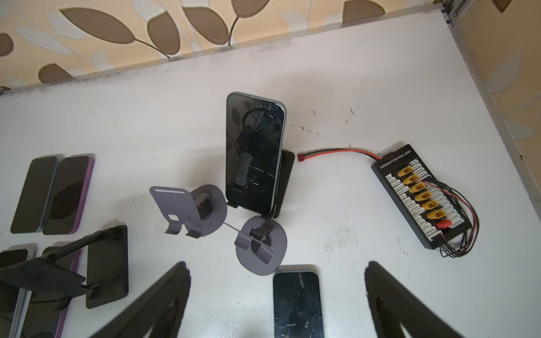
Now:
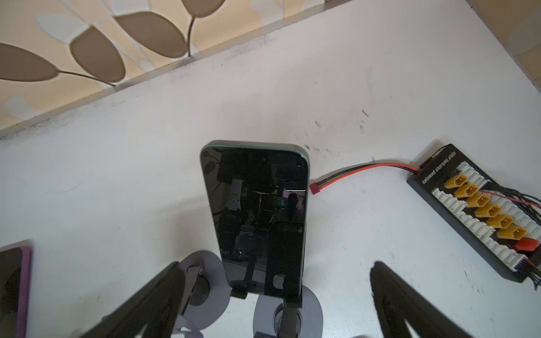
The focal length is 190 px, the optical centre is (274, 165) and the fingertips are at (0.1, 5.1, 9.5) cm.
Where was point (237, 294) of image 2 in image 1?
[232, 204]
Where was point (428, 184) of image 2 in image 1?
[384, 170]
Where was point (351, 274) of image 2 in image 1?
[313, 222]
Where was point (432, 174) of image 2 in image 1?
[389, 163]
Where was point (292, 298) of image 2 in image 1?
[266, 213]
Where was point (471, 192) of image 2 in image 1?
[413, 180]
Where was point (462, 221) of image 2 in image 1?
[403, 200]
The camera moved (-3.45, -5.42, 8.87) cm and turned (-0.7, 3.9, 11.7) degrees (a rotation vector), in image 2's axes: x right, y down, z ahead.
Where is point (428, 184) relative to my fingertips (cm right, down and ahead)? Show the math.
Match in image 1: (384, 170)
Lens distortion: small
Without the rotation = (384, 170) rotated by (0.7, -3.9, -11.7) degrees = (366, 147)
Disparity in x = 366 - 428 = -62 px
Pixels from centre = 366 - 274 = 92 px
Depth = (focal length × move right - pixels from centre × move ahead) / disparity = (190 × (-3.45) - 92 × 8.87) / (-62) = (-655.5 - 816.04) / (-62) = -1471.54 / (-62) = 23.7 cm
Right of the camera = (x - centre x) × depth / focal length = (428 - 274) × 23.7 / 190 = 19.2 cm
Down from the camera = (y - centre y) × depth / focal length = (184 - 165) × 23.7 / 190 = 2.4 cm
From the fingertips = (right, down, depth) - fingertips = (19.2, 2.4, 23.7) - (0.1, 5.1, 9.5) = (19.1, -2.7, 14.2) cm
Between the fingers? no
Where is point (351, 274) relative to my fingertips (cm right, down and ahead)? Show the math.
Match in image 1: (313, 222)
Lens distortion: small
Without the rotation = (313, 222) rotated by (0.7, -3.9, -11.7) degrees = (310, 211)
Disparity in y = 211 - 274 = -63 px
Pixels from centre = 211 - 165 = 46 px
Depth = (focal length × move down - pixels from centre × move ahead) / disparity = (190 × (-5.42) - 46 × 8.87) / (-63) = (-1029.8 - 408.02) / (-63) = -1437.82 / (-63) = 22.8 cm
Right of the camera ≈ 9.2 cm
Down from the camera ≈ 12.3 cm
From the fingertips = (right, down, depth) - fingertips = (9.2, 12.3, 22.8) - (0.1, 5.1, 9.5) = (9.1, 7.2, 13.3) cm
Between the fingers? no
